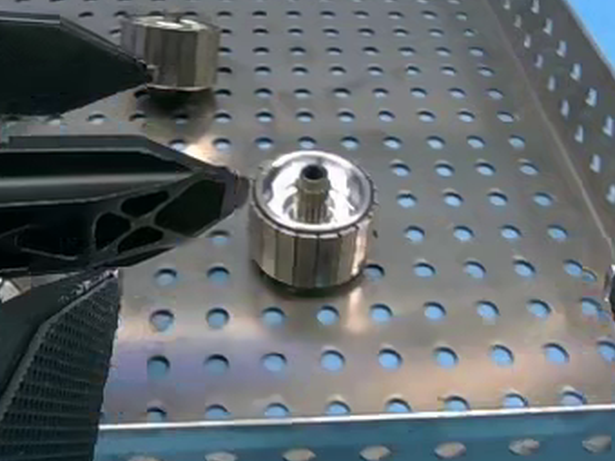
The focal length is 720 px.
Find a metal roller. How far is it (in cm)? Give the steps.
Location: (311, 227)
Edges: (308, 289), (314, 152)
Apparent size = √((314 - 308)² + (289 - 152)²) = 137 px
Real size ≈ 4.1 cm
Depth = focal length × real size / apparent size = 720 × 4.1 / 137 = 21.5 cm
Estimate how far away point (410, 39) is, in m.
0.32
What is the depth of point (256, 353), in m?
0.20
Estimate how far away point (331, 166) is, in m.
0.21
